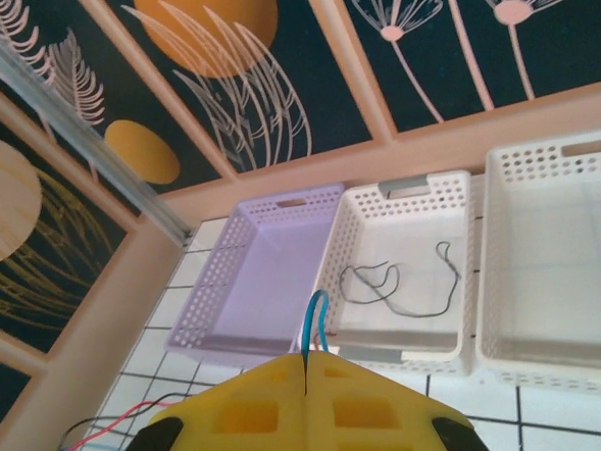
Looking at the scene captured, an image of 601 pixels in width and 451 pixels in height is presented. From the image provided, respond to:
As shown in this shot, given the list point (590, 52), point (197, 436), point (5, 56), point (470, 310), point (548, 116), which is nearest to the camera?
point (197, 436)

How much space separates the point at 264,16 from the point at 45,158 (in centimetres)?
54.2

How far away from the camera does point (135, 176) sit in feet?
3.11

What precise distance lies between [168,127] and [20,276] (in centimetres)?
39.5

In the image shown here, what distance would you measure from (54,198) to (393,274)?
68.5 centimetres

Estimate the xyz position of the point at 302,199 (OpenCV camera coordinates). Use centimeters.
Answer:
(0.4, -4.9, 77.1)

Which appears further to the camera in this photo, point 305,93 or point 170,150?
point 170,150

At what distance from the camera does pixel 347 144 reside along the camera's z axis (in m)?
0.72

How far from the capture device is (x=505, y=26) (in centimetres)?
51.5

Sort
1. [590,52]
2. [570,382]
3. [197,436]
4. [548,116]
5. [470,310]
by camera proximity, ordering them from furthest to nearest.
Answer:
1. [548,116]
2. [590,52]
3. [470,310]
4. [570,382]
5. [197,436]

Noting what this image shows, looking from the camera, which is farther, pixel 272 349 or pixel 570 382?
pixel 272 349

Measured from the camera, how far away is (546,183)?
59.5cm

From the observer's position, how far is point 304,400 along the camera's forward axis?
0.225 feet

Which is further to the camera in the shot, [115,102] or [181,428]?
[115,102]

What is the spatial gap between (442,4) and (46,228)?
0.80m

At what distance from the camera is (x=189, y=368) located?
711 millimetres

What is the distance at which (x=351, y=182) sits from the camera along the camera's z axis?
2.598 ft

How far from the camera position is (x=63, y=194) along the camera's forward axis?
829mm

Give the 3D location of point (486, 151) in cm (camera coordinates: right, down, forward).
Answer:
(30.3, -12.1, 65.9)

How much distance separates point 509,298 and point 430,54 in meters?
0.35

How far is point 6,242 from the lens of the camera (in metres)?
0.73

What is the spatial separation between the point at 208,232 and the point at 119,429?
452 millimetres

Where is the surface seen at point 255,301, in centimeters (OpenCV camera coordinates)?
(-8.3, 13.9, 73.9)
